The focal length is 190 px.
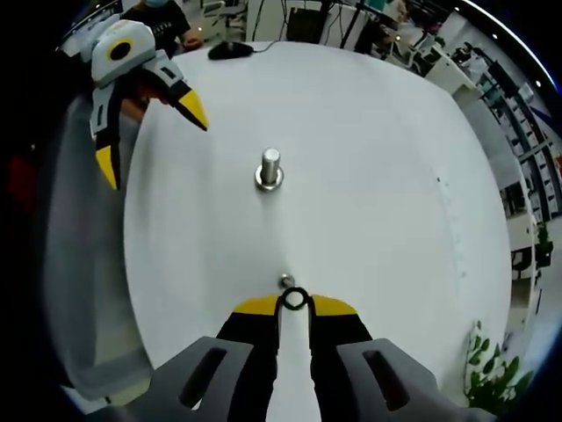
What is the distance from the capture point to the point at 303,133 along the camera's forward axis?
0.270 meters

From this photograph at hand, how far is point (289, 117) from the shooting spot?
0.275 m

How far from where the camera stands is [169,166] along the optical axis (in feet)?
0.747

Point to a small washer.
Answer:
(296, 298)

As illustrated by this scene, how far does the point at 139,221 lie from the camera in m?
0.202

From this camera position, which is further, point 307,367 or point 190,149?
point 190,149

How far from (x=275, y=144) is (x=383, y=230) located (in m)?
0.202

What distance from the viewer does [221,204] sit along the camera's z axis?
225 mm

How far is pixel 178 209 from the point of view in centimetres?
21.5

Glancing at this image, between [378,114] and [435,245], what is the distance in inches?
11.12

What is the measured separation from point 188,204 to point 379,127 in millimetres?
355

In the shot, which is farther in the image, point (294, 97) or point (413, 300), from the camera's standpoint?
point (294, 97)

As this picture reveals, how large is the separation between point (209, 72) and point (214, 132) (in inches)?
7.68

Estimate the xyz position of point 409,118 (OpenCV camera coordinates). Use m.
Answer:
(0.296, -0.235, 0.336)

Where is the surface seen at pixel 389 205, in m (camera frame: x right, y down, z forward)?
(0.159, -0.016, 0.260)

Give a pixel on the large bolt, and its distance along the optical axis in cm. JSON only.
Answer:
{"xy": [269, 169], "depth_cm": 19.1}

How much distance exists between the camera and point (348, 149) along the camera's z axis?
0.899ft

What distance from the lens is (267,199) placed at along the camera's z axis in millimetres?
235

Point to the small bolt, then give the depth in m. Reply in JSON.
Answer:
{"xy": [287, 280], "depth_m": 0.205}

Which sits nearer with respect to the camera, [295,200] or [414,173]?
[295,200]
